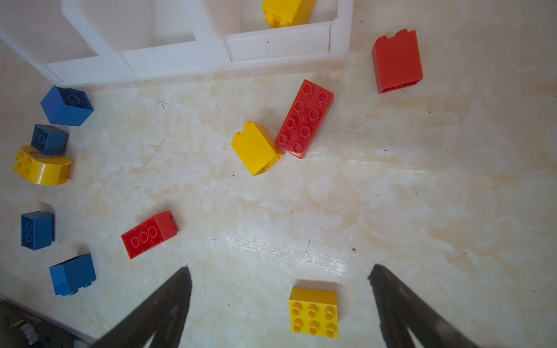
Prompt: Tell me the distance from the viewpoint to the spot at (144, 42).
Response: About 22.9 cm.

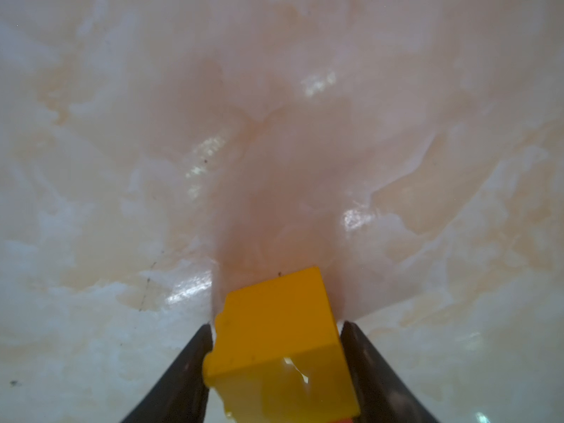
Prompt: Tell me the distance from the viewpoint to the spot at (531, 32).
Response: About 6.6 cm.

